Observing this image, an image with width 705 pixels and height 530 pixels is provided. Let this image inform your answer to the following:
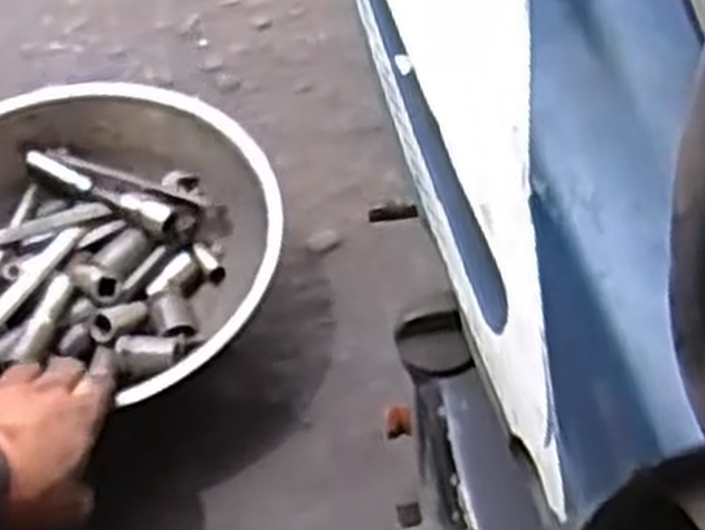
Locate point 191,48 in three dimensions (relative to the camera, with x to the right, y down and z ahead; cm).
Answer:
(-13.8, -18.6, 98.1)

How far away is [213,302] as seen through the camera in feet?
2.656

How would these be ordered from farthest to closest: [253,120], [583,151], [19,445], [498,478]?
[253,120] → [19,445] → [498,478] → [583,151]

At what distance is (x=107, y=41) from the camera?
97.3 cm

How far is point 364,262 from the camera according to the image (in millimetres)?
839

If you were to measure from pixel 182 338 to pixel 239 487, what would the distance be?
4.23 inches

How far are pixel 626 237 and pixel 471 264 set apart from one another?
6.1 centimetres

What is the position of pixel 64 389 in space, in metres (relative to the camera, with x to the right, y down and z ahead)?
(-0.155, 0.067, 0.625)

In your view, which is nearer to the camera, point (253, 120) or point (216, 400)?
point (216, 400)

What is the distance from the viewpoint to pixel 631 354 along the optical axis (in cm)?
24.5

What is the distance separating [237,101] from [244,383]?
27.8 cm

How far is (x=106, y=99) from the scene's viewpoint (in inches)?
32.36

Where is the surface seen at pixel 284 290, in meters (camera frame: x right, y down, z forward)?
(-0.049, 0.018, 0.826)

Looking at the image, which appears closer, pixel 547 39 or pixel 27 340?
pixel 547 39

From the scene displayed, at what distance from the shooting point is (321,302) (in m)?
0.823

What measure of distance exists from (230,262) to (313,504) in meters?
0.191

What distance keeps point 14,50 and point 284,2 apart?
0.234 m

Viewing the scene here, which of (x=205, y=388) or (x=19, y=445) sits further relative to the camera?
(x=205, y=388)

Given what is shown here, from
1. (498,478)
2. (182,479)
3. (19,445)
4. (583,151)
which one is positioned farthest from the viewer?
(182,479)

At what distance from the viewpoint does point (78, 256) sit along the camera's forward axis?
2.643 feet

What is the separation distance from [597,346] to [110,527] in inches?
20.39

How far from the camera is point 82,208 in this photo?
32.26 inches

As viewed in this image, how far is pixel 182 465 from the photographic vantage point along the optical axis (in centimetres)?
73.4
